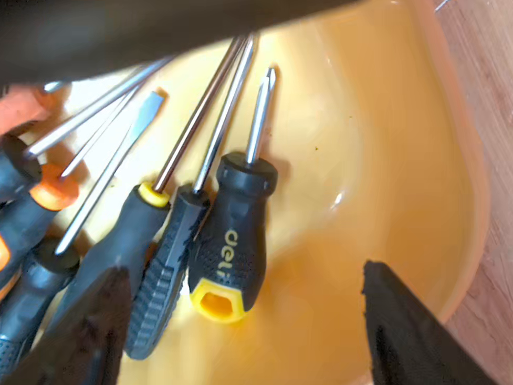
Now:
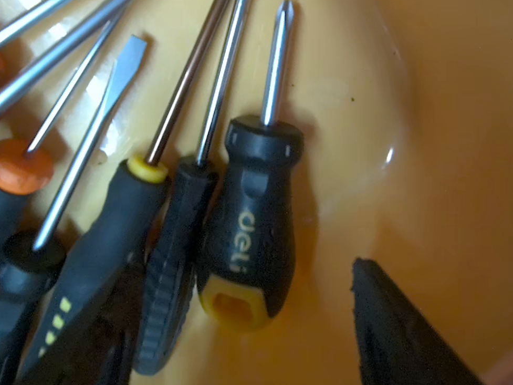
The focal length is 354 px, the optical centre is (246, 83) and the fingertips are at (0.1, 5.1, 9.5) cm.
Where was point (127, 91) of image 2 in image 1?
[144, 133]
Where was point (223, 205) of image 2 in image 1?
[213, 224]
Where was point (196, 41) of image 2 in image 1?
[202, 96]
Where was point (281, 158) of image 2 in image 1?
[260, 191]
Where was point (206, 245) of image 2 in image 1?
[198, 256]
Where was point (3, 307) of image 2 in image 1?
[28, 298]
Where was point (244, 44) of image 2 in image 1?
[240, 101]
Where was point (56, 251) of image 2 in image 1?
[73, 257]
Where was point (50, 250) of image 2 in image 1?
[68, 255]
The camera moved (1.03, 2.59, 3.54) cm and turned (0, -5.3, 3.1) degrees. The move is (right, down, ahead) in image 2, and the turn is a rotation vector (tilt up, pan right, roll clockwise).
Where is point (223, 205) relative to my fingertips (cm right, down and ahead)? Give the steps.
In image 1: (213, 224)
Lens distortion: small, but non-square pixels can throw off triangulation
Depth ≈ 13.6 cm
Right of the camera ≈ -0.9 cm
Down from the camera ≈ 4.4 cm
Offset = (right, down, depth) − fingertips = (-0.9, 4.4, 13.6) − (0.1, 5.1, 9.5) = (-1.0, -0.7, 4.1) cm
Would closing now pinch that exact spot? no
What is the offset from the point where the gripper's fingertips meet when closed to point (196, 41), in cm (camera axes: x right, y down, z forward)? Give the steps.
In image 1: (202, 96)
Lens distortion: small
Corrected for the turn = (202, 96) rotated by (0, 5.3, -3.1) degrees = (236, 97)
Shift in y = 97 − 41 = 56 px
Pixels from centre = 97 − 83 = 14 px
Depth = (focal length × move down − pixels from centre × move ahead) ÷ shift = (354 × 2.59 − 14 × 3.54) ÷ 56 = (916.86 − 49.56) ÷ 56 = 867.3 ÷ 56 = 15.5 cm
Right of the camera = (x − centre x) × depth ÷ focal length = (196 − 246) × 15.5 ÷ 354 = -2.2 cm
Down from the camera = (y − centre y) × depth ÷ focal length = (41 − 83) × 15.5 ÷ 354 = -1.8 cm
Offset = (right, down, depth) − fingertips = (-2.2, -1.8, 15.5) − (0.1, 5.1, 9.5) = (-2.3, -6.9, 6.0) cm
Would closing now pinch that exact spot? no
